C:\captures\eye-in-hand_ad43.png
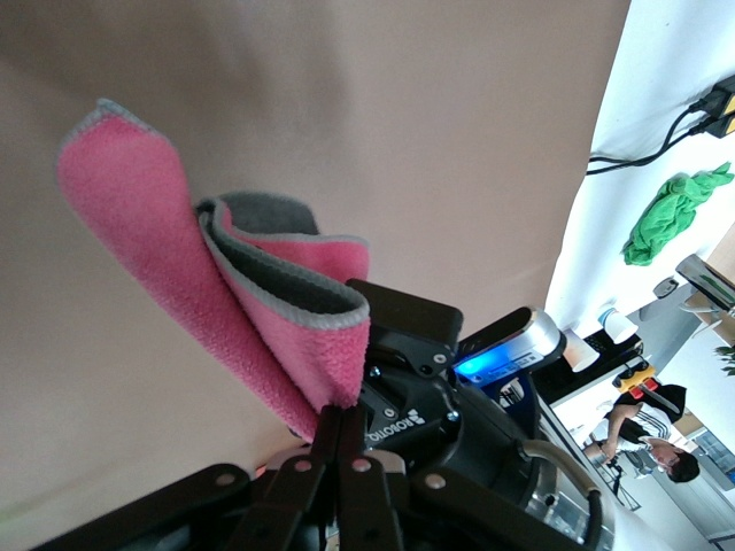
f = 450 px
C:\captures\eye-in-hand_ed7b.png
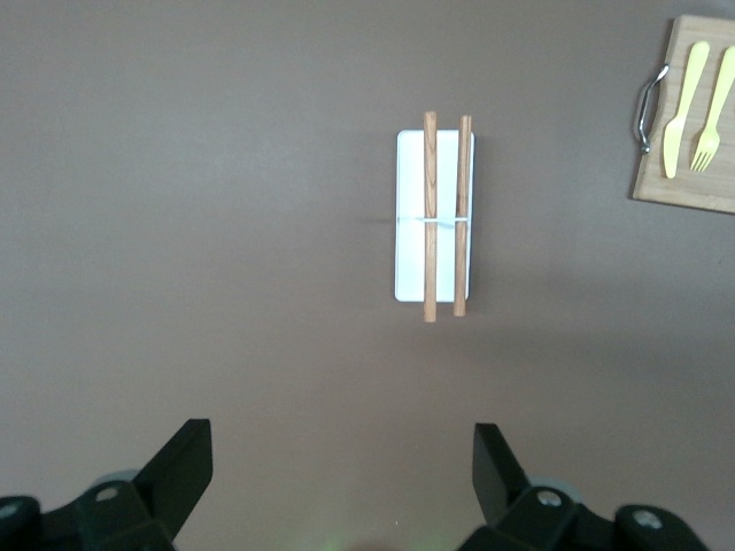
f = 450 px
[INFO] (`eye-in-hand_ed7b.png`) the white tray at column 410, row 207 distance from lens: 62 cm
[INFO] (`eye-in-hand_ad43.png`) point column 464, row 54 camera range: 41 cm
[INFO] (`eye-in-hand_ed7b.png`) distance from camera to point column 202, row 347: 69 cm
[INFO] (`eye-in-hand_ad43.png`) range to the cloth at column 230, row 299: 17 cm
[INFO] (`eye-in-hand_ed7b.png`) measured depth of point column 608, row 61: 60 cm
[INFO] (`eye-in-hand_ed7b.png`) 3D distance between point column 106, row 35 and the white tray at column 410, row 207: 49 cm
